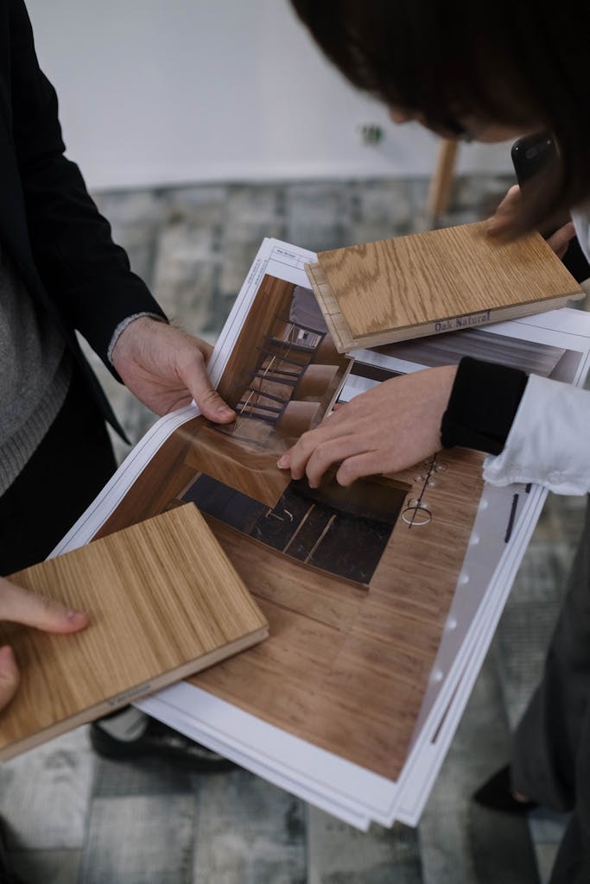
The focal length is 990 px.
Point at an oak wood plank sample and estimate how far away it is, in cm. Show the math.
Location: (434, 283)
Edge pixels: (317, 296), (566, 269)
Apparent span = sqrt((566 - 317)^2 + (296 - 269)^2) = 250 px
True span ≈ 21.9 cm
Depth = focal length * true span / apparent span = 990 * 21.9 / 250 = 86.7 cm
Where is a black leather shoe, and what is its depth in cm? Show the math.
Location: (159, 748)
Edge pixels: (90, 739), (233, 764)
Apparent span = sqrt((233 - 90)^2 + (764 - 739)^2) = 145 px
True span ≈ 18.3 cm
Depth = focal length * true span / apparent span = 990 * 18.3 / 145 = 124.9 cm
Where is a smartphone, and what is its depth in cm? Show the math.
Location: (532, 154)
Edge pixels: (517, 179), (549, 135)
Apparent span = sqrt((549 - 517)^2 + (179 - 135)^2) = 54 px
True span ≈ 4.7 cm
Depth = focal length * true span / apparent span = 990 * 4.7 / 54 = 86.2 cm
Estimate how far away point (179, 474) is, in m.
0.832
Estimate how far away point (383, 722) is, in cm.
69.5
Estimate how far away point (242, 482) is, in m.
0.825
